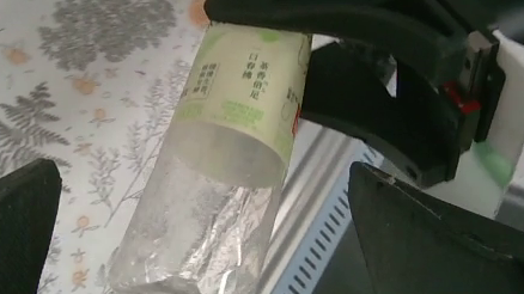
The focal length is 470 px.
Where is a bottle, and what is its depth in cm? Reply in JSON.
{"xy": [190, 256], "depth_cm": 18.3}
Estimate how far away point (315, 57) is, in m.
0.28
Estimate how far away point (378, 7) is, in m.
0.19
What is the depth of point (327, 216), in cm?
49.1
